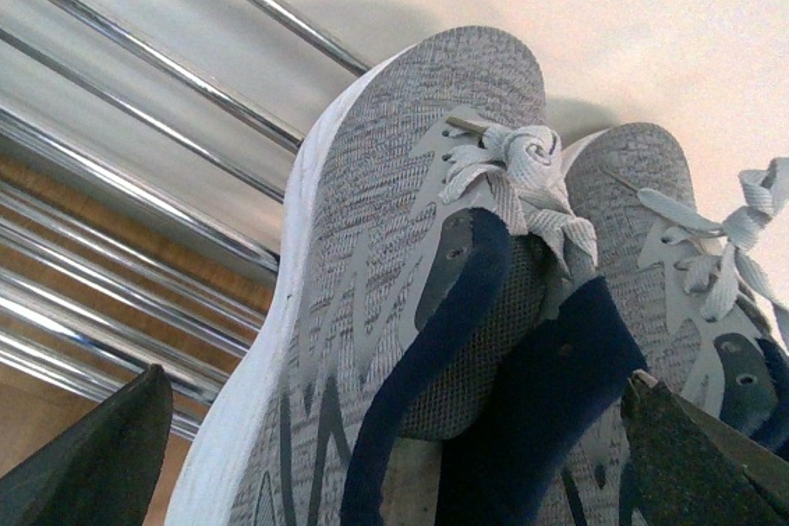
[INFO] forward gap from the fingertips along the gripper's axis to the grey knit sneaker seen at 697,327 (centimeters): 9
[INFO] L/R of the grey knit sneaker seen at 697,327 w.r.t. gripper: right
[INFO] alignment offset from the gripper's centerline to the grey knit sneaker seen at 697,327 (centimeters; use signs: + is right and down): (12, 5)
